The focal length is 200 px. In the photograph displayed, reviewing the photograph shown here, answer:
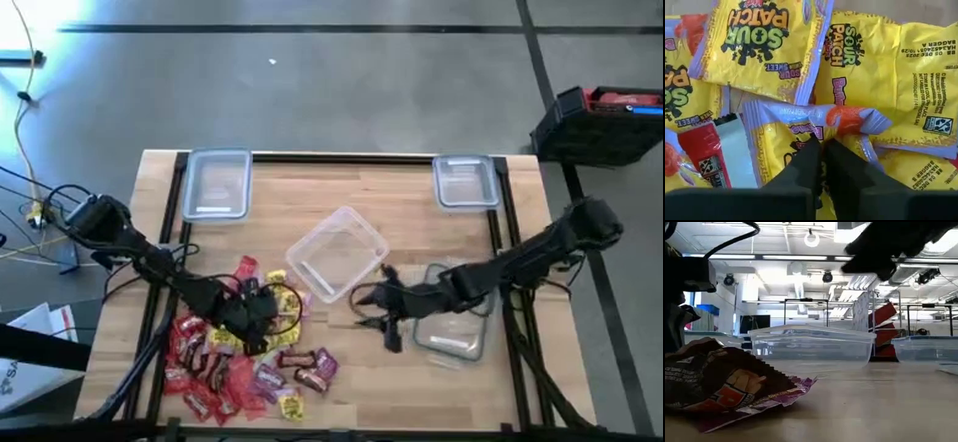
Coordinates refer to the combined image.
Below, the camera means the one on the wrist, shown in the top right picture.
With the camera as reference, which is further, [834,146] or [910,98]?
[910,98]

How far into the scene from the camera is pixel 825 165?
0.094 m

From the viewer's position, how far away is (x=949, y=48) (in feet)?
0.367

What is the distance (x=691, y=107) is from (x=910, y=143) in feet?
0.407

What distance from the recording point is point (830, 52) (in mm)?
111

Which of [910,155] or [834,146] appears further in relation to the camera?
[910,155]

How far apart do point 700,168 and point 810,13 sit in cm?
10.0

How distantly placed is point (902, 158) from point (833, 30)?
0.082m

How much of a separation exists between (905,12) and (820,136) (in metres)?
0.101

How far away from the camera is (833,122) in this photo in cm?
10.0

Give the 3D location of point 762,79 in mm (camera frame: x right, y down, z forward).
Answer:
(-26, -16, 103)

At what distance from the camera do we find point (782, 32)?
0.104 metres

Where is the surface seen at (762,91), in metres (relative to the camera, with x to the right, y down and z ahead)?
(-0.026, -0.010, 0.103)

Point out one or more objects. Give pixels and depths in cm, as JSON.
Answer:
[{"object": "yellow square packet", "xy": [807, 132], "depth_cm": 10.2}]

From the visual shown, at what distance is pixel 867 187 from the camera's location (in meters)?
0.058

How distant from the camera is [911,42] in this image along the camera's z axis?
0.114 m

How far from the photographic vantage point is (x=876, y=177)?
64 millimetres
